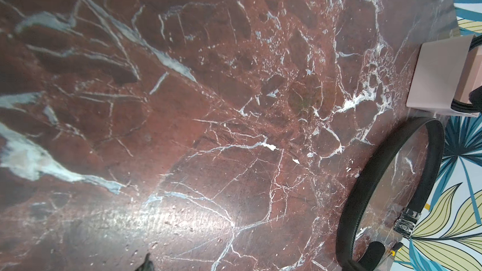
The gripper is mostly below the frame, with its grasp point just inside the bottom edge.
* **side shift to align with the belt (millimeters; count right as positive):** 255
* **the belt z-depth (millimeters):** 364
